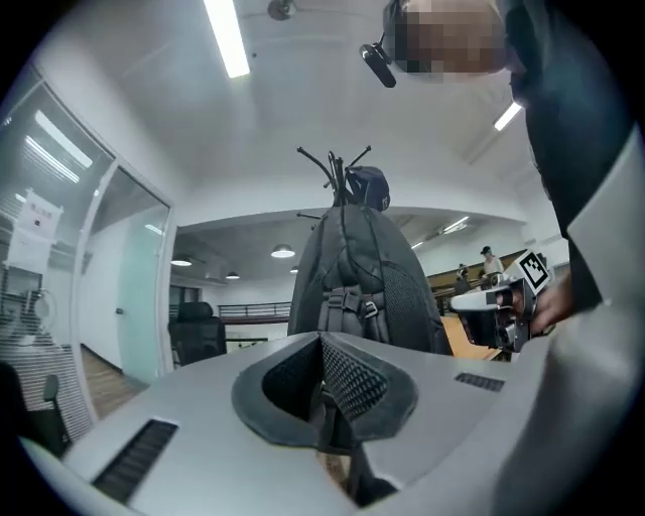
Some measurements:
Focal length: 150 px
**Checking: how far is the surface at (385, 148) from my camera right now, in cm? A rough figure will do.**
Close to 218 cm.

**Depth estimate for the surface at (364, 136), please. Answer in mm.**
Somewhere near 2127 mm.

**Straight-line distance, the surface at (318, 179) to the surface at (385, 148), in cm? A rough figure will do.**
Best guess: 142 cm.

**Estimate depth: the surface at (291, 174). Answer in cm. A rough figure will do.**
196 cm from the camera.

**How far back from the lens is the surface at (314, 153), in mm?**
2042 mm from the camera.

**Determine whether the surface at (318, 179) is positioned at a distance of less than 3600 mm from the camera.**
yep

